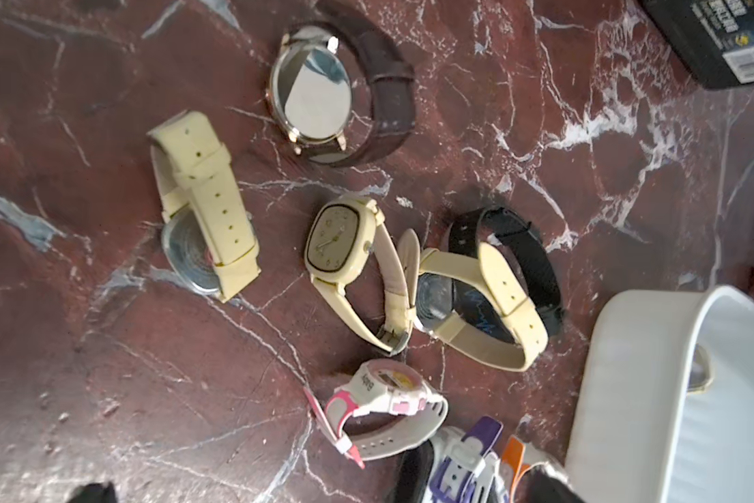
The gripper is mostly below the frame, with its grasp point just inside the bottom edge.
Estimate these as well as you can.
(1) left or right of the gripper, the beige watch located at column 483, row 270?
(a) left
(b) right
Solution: b
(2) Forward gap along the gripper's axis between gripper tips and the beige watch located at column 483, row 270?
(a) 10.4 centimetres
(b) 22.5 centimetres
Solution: a
